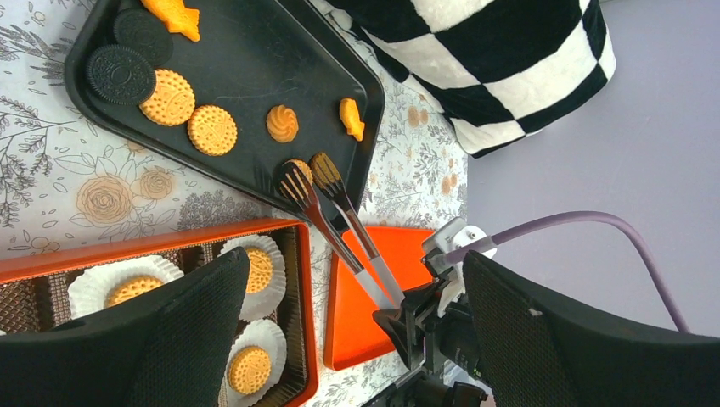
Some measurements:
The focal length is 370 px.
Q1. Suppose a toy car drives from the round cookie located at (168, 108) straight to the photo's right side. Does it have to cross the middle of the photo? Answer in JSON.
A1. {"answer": "yes"}

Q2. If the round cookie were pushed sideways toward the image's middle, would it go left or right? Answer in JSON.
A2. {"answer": "right"}

